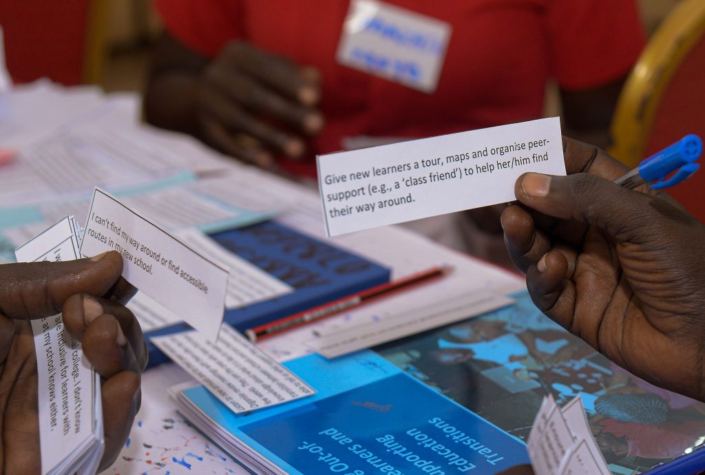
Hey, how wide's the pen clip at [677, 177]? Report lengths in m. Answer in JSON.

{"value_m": 0.005}

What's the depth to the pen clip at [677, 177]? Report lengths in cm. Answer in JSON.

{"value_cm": 49.4}

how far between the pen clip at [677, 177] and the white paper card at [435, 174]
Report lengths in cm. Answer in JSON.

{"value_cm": 10.5}

